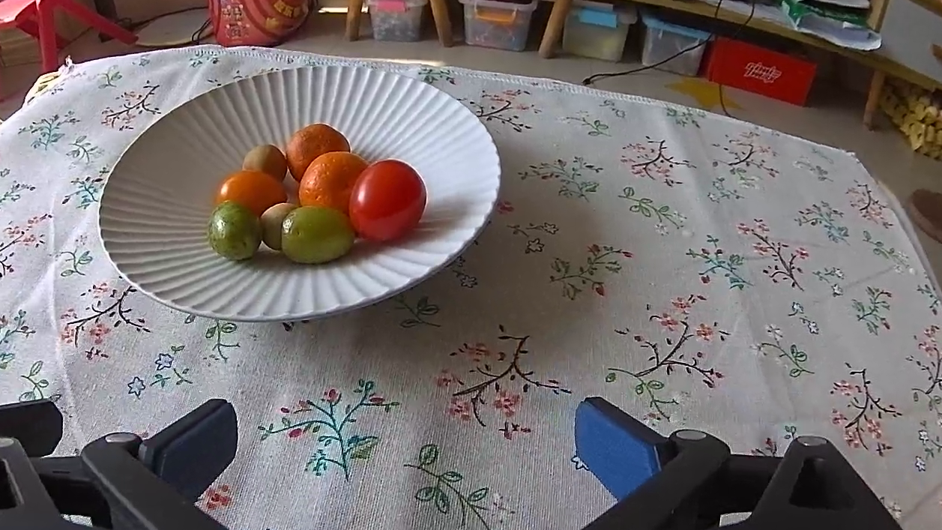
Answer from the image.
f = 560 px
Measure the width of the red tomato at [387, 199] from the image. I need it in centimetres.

Around 3.3cm

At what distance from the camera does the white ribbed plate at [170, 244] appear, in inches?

Around 10.0in

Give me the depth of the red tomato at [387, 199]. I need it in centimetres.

Around 24.2cm

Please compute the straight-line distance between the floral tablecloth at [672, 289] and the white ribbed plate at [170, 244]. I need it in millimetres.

Around 253mm

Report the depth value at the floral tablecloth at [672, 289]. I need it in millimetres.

Around 266mm

